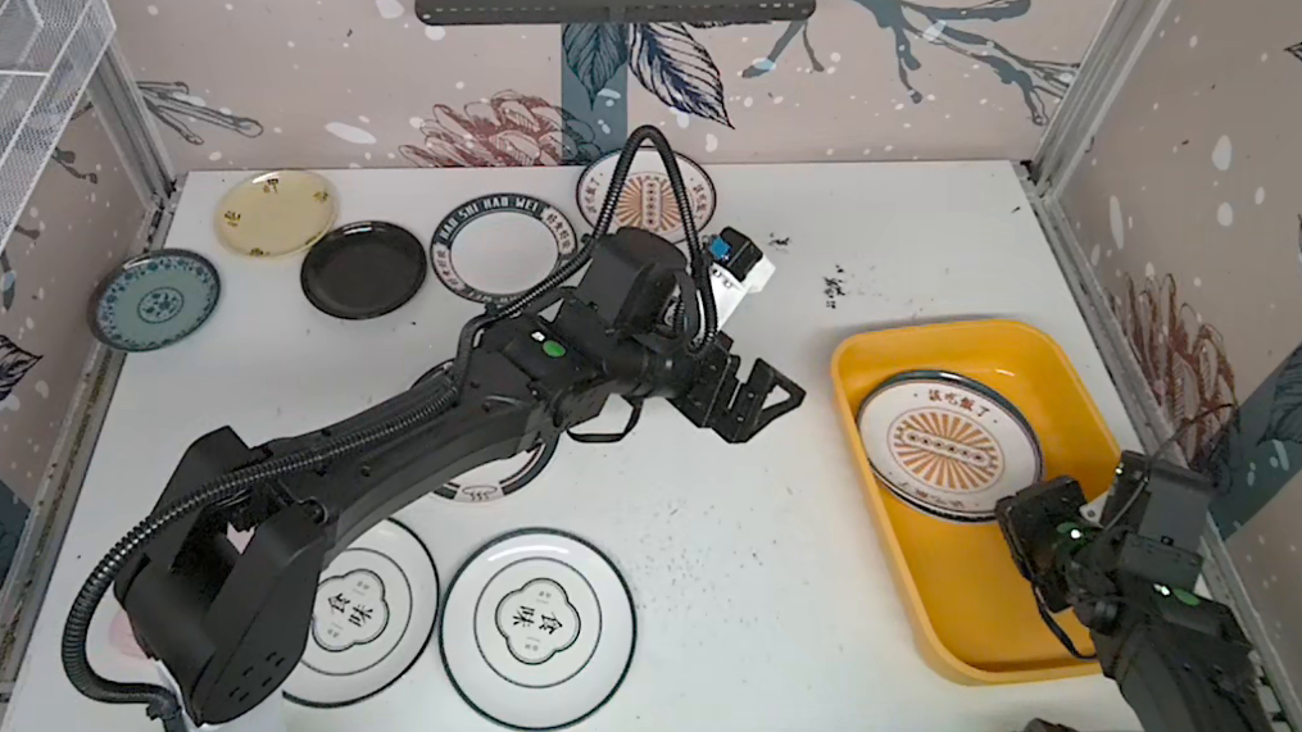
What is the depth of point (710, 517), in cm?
92.6
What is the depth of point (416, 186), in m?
1.242
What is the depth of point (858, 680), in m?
0.832
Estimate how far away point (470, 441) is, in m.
0.553
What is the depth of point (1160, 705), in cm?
55.3
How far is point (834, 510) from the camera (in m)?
0.933
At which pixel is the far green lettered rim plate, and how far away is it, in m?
(490, 248), 1.141 m
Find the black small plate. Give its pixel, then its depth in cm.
(355, 269), 111.4 cm
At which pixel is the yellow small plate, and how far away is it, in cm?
(263, 212), 118.6 cm
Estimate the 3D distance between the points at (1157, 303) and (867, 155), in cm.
37.9
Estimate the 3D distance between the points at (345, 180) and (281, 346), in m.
0.269
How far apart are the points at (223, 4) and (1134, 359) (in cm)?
114.1
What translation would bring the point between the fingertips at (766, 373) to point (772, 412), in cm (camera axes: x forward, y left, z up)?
-5.9, 0.8, -2.3
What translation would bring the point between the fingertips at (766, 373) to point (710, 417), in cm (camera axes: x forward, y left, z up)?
-8.8, 6.3, -2.2
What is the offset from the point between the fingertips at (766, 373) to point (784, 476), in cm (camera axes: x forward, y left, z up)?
15.1, -5.2, -12.4
